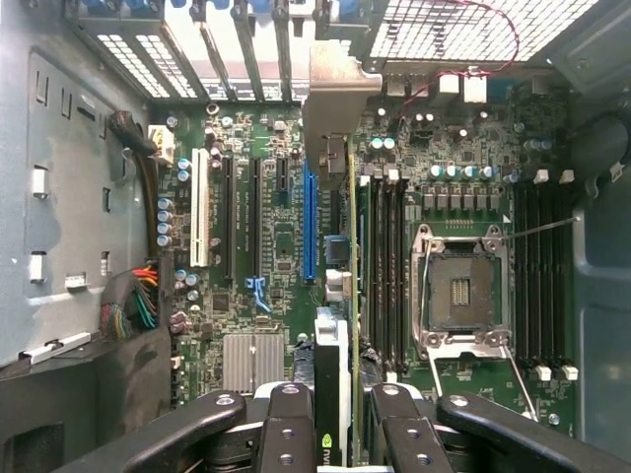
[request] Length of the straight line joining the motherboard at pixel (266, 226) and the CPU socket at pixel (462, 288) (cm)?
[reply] 15.8 centimeters.
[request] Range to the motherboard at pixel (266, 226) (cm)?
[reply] 29.5 centimeters.
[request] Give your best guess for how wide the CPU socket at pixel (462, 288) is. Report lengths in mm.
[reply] 77 millimeters.
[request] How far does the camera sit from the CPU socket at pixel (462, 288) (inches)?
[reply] 11.7 inches.
